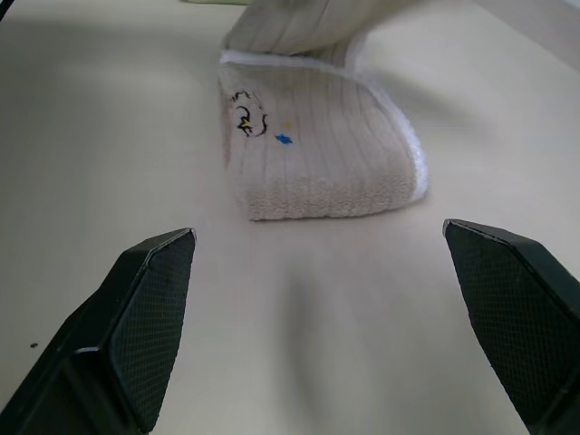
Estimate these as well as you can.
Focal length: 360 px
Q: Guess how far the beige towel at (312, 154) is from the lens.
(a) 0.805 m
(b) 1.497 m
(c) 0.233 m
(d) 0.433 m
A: (c)
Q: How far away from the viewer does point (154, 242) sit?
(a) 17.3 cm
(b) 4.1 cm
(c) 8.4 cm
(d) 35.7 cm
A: (c)
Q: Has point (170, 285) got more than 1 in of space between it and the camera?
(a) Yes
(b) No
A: (a)
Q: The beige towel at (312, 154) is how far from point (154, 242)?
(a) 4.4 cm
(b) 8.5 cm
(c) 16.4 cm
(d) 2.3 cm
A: (c)
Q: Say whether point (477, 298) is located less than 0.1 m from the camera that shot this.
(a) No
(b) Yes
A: (b)
